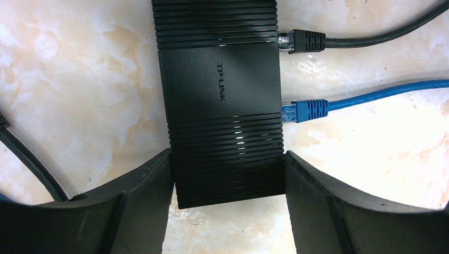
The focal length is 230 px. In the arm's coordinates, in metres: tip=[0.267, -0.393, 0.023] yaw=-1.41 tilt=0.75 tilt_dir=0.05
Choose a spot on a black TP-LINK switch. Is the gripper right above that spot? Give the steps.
Black TP-LINK switch: pixel (217, 34)
Spot straight below the gripper: (228, 156)
Offset right in the image ≈ -0.008 m
Offset up in the image ≈ 0.071 m
Image right, in the arm's axes = (cos(yaw), sin(yaw)) = (cos(-1.41), sin(-1.41)) = (0.160, -0.987)
Image up, in the arm's axes = (-sin(yaw), cos(yaw)) = (0.987, 0.160)
Move = offset right × image right + offset up × image up = -0.008 × (0.160, -0.987) + 0.071 × (0.987, 0.160) = (0.069, 0.019) m
Target = tip + move = (0.267, -0.393) + (0.069, 0.019) = (0.336, -0.374) m
Distance to move = √(0.069² + 0.019²) = 0.072 m
Lined up (within 0.02 m)? 0.072 ≥ 0.02, so no
